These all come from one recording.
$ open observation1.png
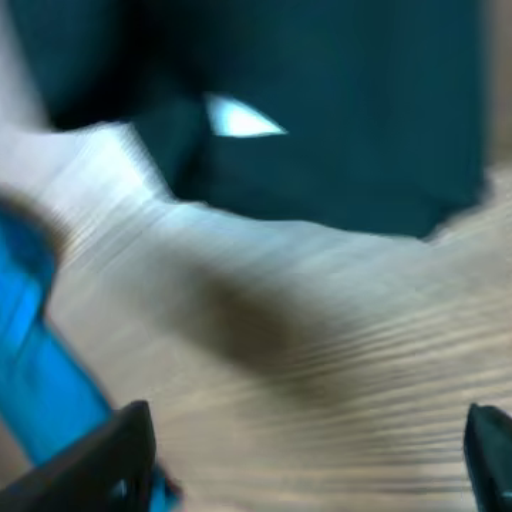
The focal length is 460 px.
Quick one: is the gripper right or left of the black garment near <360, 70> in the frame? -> left
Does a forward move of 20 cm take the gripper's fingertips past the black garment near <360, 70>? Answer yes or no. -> Yes.
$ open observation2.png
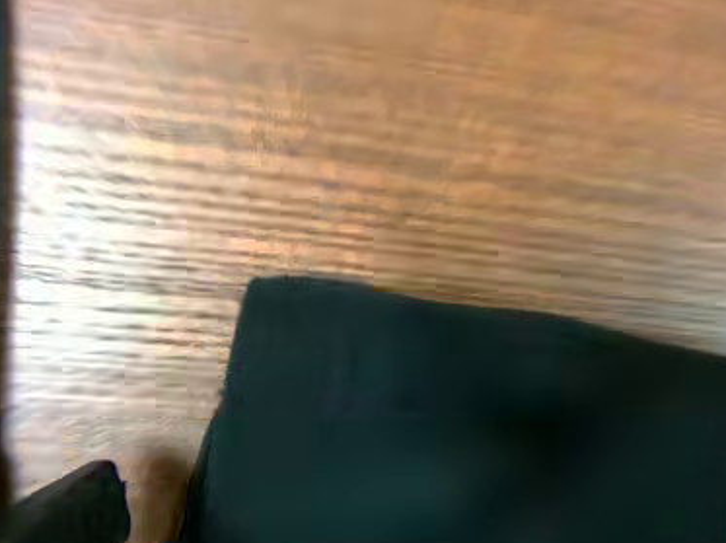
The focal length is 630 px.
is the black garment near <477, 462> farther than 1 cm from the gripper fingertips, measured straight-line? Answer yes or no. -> Yes.
